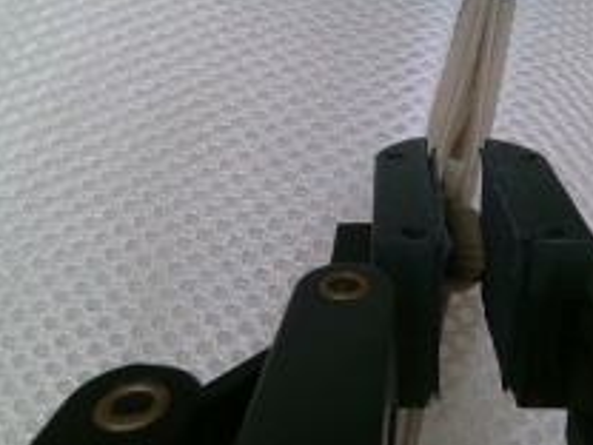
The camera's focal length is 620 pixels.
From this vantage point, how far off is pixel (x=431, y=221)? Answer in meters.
About 0.082 meters
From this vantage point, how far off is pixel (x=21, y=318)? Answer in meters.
About 0.137 meters
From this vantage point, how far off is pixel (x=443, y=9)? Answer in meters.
About 0.153 meters
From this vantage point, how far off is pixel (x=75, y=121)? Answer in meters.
About 0.150 meters
